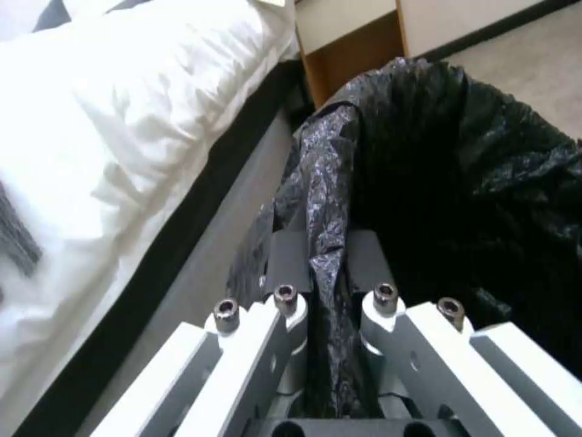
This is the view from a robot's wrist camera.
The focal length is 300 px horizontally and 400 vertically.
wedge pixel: No wedge visible.
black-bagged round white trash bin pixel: x=461, y=182
